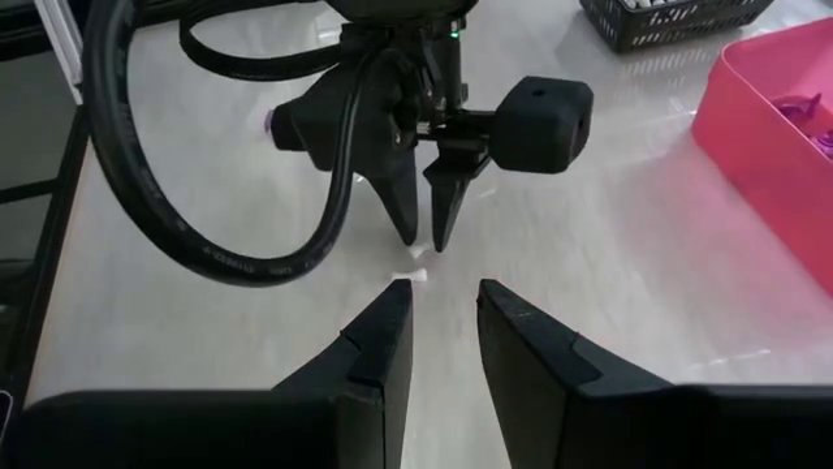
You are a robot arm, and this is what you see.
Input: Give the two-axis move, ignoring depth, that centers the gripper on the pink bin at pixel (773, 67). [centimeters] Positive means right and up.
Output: (25.1, 6.2)
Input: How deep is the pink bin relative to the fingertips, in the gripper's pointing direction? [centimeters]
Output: 23.3
